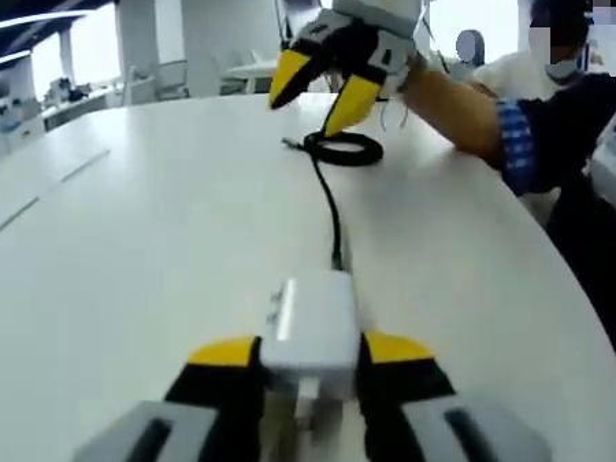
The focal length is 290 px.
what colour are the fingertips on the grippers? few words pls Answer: Yellow
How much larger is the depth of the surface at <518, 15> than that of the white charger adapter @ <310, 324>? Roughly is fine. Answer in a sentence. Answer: The extra depth of the surface at <518, 15> over the white charger adapter @ <310, 324> is 276 cm.
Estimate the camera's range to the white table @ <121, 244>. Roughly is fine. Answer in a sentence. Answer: The distance from the camera to the white table @ <121, 244> is 19 cm.
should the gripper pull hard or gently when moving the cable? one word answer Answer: Gently
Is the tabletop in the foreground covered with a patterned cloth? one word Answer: No
